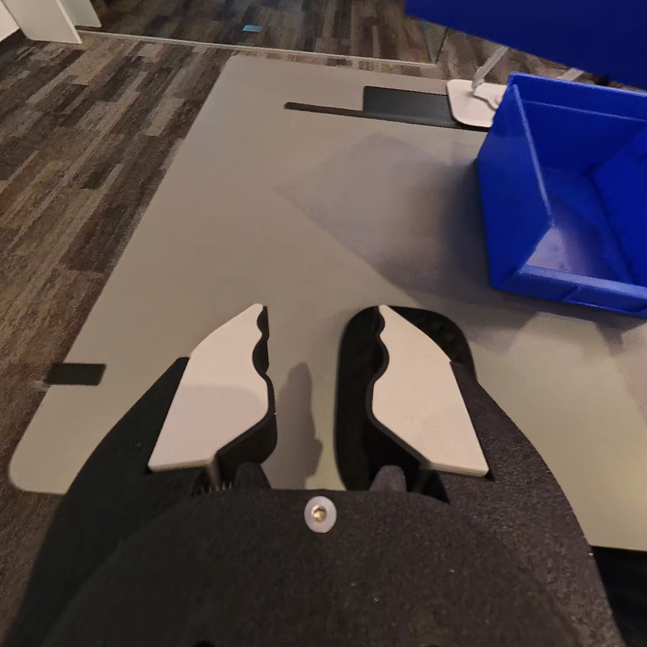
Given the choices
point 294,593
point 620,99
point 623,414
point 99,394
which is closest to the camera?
point 294,593

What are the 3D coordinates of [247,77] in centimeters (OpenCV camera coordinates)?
(-14.2, -46.3, 51.3)

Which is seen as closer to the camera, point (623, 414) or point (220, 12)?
point (623, 414)

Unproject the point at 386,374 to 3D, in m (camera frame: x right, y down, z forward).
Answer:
(0.020, 0.016, 0.087)

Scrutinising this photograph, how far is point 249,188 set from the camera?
1.225 feet

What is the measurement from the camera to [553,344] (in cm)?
29.1

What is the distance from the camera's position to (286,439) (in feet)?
0.764

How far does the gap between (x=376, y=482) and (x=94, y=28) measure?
12.651ft

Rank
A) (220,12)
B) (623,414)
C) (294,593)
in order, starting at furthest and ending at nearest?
1. (220,12)
2. (623,414)
3. (294,593)

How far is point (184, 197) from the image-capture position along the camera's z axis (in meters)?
0.357

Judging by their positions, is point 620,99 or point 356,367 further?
point 620,99

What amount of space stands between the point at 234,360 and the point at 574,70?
731 mm

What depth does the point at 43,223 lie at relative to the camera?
126.5cm

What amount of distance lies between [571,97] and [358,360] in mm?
459

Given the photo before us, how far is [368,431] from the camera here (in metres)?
0.074

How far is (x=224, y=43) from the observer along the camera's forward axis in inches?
88.58

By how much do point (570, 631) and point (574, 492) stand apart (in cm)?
27.6

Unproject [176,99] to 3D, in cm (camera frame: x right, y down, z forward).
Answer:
(-98.3, -149.1, 181.8)

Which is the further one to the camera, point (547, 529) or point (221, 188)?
point (221, 188)

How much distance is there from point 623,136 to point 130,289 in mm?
673

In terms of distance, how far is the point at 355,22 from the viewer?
260.4 cm

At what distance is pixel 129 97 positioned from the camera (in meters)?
1.803

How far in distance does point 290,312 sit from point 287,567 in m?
0.253
